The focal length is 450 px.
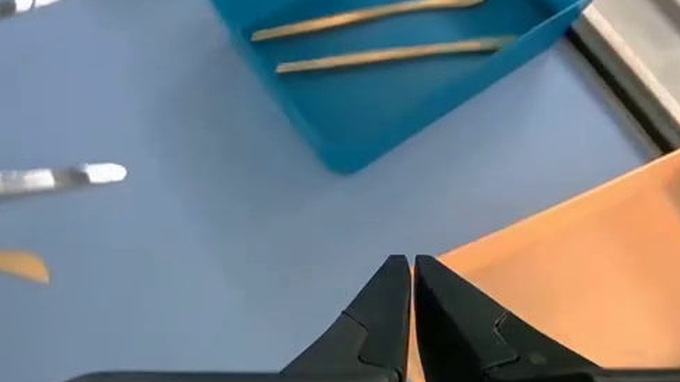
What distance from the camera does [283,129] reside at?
369 mm

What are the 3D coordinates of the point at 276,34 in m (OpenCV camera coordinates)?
(-0.053, -0.134, 0.397)

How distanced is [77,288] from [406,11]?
341 mm

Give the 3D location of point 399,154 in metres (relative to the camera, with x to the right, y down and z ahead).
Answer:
(0.047, -0.028, 0.356)

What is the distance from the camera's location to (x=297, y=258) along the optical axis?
333 millimetres

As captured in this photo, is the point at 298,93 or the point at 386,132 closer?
the point at 386,132

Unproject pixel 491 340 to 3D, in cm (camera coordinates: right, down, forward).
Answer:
(2.2, 2.2, 6.4)

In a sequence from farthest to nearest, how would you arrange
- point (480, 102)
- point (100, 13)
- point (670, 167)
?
point (100, 13) → point (480, 102) → point (670, 167)

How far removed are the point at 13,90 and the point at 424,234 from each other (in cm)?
35.1

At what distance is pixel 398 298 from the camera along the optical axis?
80 mm

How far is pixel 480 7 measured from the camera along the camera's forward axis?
401 mm

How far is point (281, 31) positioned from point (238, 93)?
0.220 ft

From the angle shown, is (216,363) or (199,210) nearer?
(216,363)

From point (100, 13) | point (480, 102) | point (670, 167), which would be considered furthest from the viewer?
point (100, 13)

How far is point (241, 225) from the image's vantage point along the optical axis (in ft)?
1.124

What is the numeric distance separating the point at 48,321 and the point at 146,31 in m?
0.244

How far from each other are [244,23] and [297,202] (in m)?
0.166

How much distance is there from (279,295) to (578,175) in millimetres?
246

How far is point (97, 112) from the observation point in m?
0.380

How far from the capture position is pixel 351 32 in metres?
0.398

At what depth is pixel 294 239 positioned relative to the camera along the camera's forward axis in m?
0.338

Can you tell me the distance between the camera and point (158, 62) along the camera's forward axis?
0.395 m

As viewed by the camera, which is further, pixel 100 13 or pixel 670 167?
pixel 100 13
